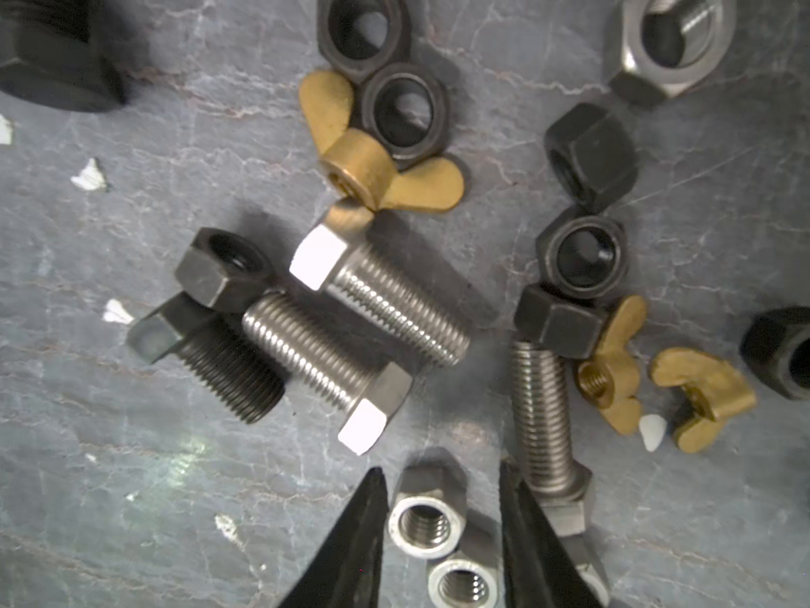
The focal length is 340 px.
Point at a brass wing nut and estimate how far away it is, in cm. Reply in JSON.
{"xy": [358, 167], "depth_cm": 8.1}
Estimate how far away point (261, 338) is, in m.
0.097
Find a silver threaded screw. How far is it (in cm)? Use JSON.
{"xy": [540, 402], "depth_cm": 9.7}
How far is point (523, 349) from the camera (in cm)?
9.6
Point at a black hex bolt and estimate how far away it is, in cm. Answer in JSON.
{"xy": [30, 53], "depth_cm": 7.9}
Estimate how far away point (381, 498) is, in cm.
9.1
